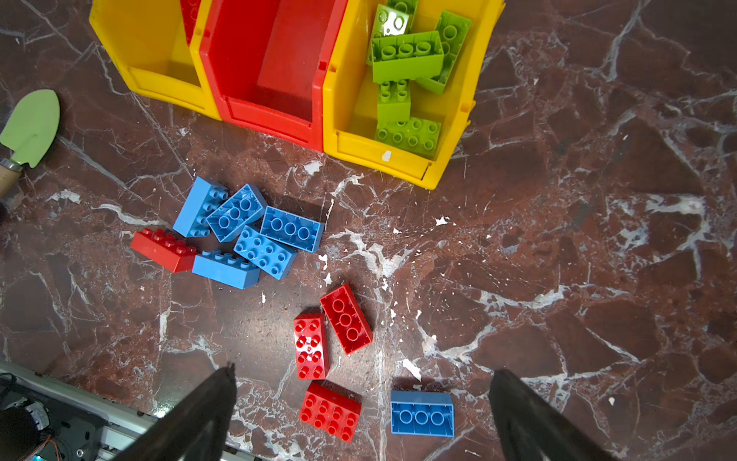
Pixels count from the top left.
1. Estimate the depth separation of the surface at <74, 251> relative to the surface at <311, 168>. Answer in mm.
Approx. 46 millimeters.
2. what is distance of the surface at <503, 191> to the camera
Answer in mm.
Approx. 277 millimeters.
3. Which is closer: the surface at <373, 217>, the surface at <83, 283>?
The surface at <373, 217>.
